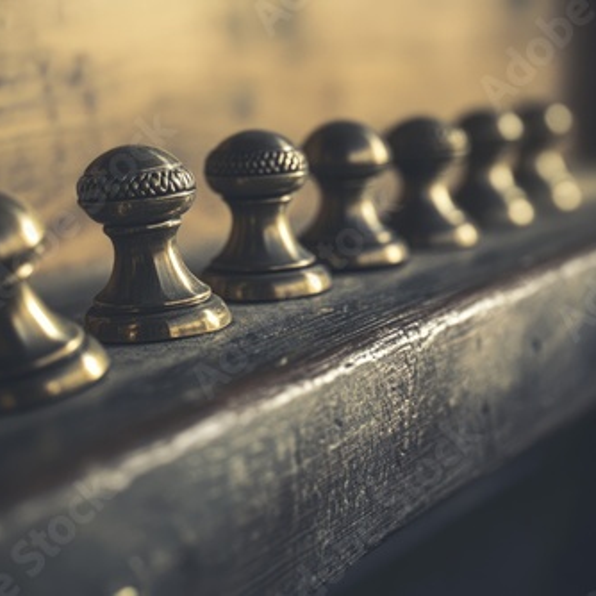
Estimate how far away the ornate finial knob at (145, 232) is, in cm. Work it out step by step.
Edges: (146, 145), (146, 343)
True size ~ 4.8 cm
Apparent size = 343 - 145 = 198 px
Focal length ~ 1340 px
Distance = focal length * true size / apparent size = 1340 * 4.8 / 198 = 32.5 cm
